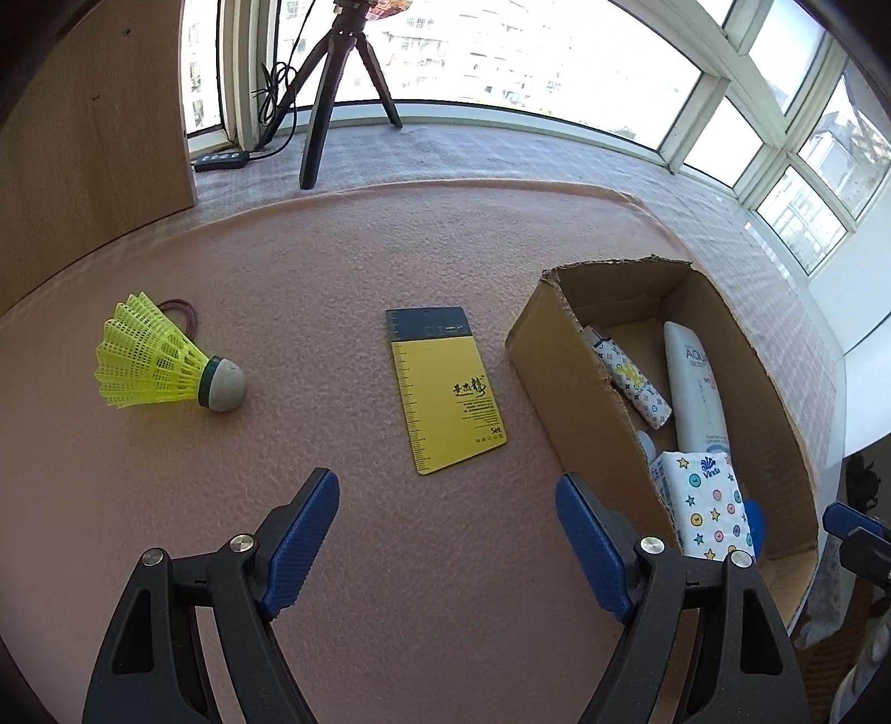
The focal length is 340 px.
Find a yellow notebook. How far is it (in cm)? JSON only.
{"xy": [453, 418], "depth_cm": 17.8}
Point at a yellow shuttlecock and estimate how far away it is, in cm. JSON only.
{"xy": [153, 378], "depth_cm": 11.8}
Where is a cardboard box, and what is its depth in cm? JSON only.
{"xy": [589, 421], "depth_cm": 14.4}
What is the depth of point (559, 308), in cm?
14.7
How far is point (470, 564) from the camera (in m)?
0.144
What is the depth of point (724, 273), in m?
0.384
